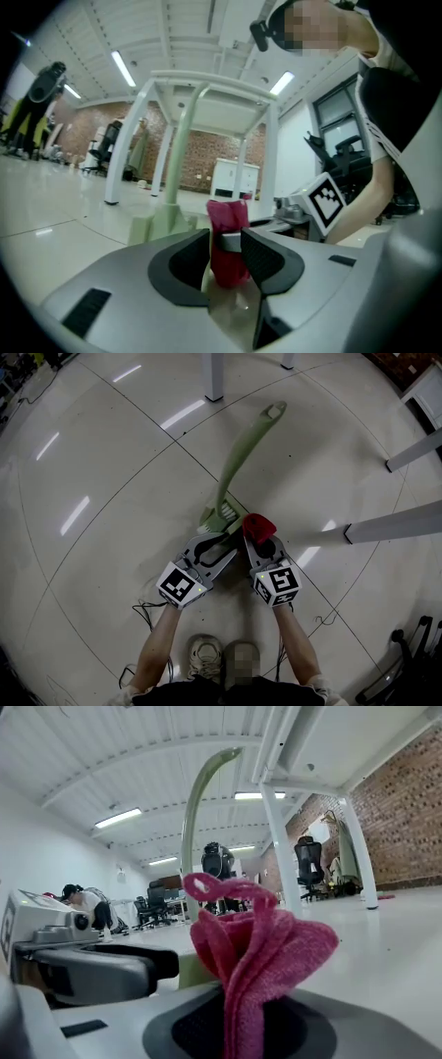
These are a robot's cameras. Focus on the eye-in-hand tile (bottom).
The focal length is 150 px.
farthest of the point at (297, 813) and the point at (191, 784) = point at (297, 813)
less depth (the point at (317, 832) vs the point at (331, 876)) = point at (331, 876)
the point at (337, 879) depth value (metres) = 1.94
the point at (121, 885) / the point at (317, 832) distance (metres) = 5.73
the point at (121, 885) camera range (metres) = 4.68
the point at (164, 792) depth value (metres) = 3.24
